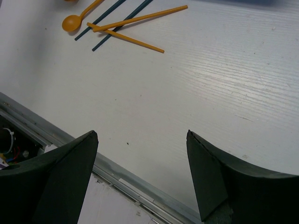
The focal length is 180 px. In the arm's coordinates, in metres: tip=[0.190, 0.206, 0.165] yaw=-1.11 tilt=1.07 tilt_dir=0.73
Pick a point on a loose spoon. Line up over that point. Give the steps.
Loose spoon: at (72, 22)
Where the gripper would land: (188, 136)
Gap right in the image ≈ -0.252 m
Gap up in the image ≈ 0.252 m
Image right, in the arm's axes = (cos(yaw), sin(yaw)) = (cos(-1.11), sin(-1.11)) = (0.445, -0.896)
Image up, in the arm's axes = (-sin(yaw), cos(yaw)) = (0.896, 0.445)
Move = gap right · image right + gap up · image up = -0.252 · (0.445, -0.896) + 0.252 · (0.896, 0.445) = (0.114, 0.338) m
Goal = tip + move = (0.190, 0.206) + (0.114, 0.338) = (0.304, 0.544) m
Length of the move = √(0.114² + 0.338²) = 0.357 m
Lined up before the move (within 0.02 m)? 0.357 ≥ 0.02, so no
